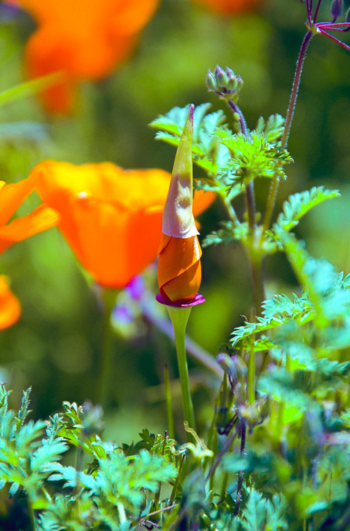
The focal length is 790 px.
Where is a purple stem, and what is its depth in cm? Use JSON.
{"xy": [240, 472], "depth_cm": 13.9}
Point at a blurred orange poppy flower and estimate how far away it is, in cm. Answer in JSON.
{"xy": [109, 214], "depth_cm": 17.8}
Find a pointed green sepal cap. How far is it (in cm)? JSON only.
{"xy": [181, 187], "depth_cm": 13.6}
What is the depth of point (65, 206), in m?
0.179
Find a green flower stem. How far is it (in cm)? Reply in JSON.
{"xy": [181, 361], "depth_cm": 14.7}
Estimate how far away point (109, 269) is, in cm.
18.7
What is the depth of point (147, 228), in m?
0.177
